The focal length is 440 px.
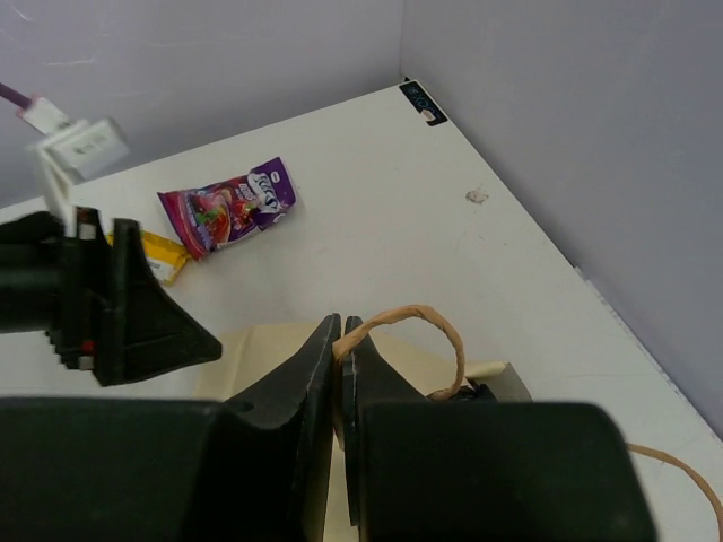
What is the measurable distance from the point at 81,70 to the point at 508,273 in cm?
60.9

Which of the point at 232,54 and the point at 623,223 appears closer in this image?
the point at 623,223

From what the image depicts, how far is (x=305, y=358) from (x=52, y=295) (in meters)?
0.229

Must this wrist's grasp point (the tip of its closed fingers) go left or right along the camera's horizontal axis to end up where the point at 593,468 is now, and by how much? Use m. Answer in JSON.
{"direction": "right", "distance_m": 0.023}

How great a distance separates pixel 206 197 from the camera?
570 mm

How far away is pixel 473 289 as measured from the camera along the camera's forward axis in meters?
0.552

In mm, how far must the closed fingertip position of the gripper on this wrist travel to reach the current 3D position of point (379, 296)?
398

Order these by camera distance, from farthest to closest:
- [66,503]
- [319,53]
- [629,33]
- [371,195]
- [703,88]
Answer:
1. [319,53]
2. [371,195]
3. [629,33]
4. [703,88]
5. [66,503]

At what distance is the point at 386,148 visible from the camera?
677 millimetres

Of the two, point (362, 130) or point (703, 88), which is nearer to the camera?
point (703, 88)

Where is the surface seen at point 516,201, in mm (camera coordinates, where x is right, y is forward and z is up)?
(219, 625, 108)

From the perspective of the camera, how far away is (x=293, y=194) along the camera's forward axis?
0.595m

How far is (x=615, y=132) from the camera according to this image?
45.3 cm

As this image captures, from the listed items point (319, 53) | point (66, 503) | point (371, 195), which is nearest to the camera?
point (66, 503)

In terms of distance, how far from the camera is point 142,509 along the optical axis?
2.9 cm

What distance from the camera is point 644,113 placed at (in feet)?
1.365

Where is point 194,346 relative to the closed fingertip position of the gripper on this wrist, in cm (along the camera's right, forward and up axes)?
(-11.3, 16.4, -3.2)

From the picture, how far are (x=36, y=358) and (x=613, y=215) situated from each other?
2.229 feet

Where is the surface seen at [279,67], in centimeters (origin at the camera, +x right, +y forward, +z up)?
(-12.8, 68.1, 32.6)

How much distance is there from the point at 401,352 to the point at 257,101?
47.8cm

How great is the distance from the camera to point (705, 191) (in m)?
0.390

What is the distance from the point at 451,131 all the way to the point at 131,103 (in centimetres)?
47.7

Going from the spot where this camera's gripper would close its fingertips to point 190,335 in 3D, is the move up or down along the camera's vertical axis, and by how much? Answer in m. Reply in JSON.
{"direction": "down", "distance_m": 0.024}

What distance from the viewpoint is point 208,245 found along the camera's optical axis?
1.796 ft

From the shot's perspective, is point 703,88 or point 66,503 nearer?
point 66,503

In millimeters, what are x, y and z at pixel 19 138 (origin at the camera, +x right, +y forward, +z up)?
(-468, 598, 191)

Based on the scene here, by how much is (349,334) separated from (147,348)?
0.700 ft
